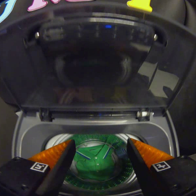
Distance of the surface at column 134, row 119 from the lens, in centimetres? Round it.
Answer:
25 cm
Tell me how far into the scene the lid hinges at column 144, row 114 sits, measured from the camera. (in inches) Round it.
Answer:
10 in
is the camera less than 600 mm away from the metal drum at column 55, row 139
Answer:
Yes
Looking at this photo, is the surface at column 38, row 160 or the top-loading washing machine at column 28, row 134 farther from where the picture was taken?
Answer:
The top-loading washing machine at column 28, row 134
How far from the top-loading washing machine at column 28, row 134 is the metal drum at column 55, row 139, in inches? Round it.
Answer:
3 in
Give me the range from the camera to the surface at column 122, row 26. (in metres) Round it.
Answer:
0.12 m
